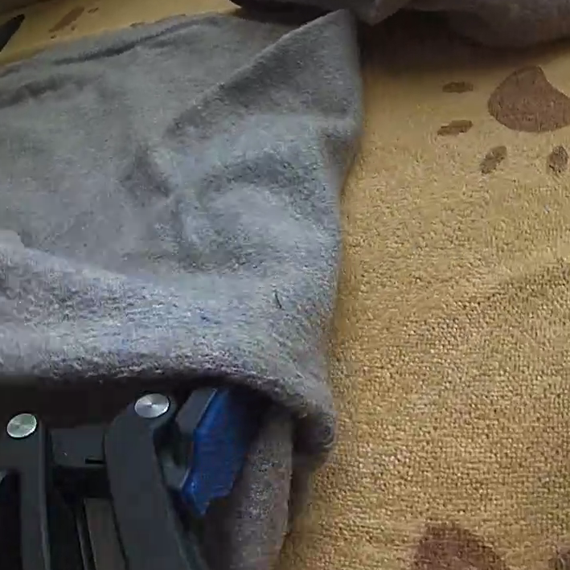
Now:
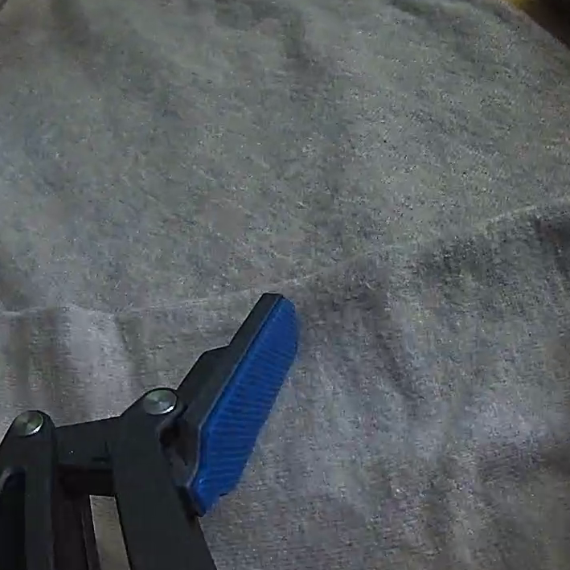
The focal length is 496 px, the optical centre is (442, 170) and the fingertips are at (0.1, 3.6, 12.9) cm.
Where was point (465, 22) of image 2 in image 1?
[193, 36]
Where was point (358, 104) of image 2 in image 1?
[138, 98]
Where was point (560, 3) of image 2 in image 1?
[247, 0]
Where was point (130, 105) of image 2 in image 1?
[18, 161]
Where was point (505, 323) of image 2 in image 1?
[214, 140]
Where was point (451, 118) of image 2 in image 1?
[189, 84]
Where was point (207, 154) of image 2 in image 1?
[64, 157]
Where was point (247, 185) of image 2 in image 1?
[85, 159]
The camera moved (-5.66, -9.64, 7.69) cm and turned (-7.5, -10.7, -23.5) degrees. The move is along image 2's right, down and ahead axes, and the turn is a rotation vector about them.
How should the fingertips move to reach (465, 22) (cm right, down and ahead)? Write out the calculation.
Same point in image 1: (193, 36)
Lens distortion: too large to triangulate
Estimated depth ≈ 18.1 cm
Right of the camera ≈ 0.8 cm
Down from the camera ≈ -5.6 cm
Offset = (right, down, depth) − fingertips = (0.8, -5.6, 18.1) − (0.1, 3.6, 12.9) = (0.7, -9.2, 5.2) cm
Between the fingers? no
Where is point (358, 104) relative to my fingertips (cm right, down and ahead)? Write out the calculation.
Same point in image 1: (138, 98)
Lens distortion: too large to triangulate
Estimated depth ≈ 15.8 cm
Right of the camera = (x − centre x) × depth ÷ focal length = (358 − 442) × 15.8 ÷ 496 = -2.7 cm
Down from the camera = (y − centre y) × depth ÷ focal length = (104 − 170) × 15.8 ÷ 496 = -2.1 cm
Offset = (right, down, depth) − fingertips = (-2.7, -2.1, 15.8) − (0.1, 3.6, 12.9) = (-2.8, -5.7, 2.9) cm
Between the fingers? no
